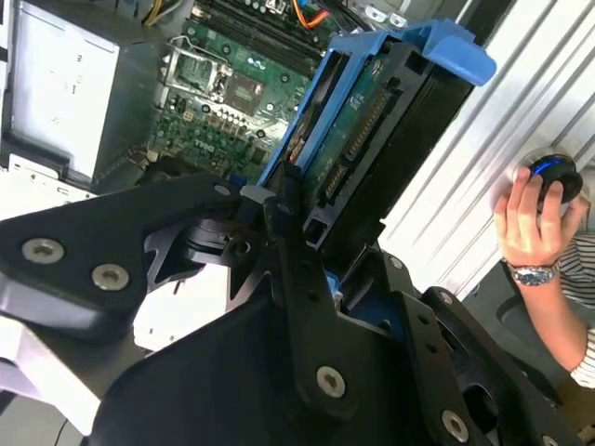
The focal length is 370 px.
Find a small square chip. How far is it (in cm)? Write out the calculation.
Pixel: (244, 90)
Edge pixels: (228, 86), (260, 101)
Apparent size = sqrt((260 - 228)^2 + (101 - 86)^2) = 35 px
Actual size: about 4.2 cm
Depth = focal length * actual size / apparent size = 370 * 4.2 / 35 = 44.4 cm
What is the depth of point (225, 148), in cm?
48.4
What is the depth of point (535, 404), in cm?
8.4
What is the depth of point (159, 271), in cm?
9.8
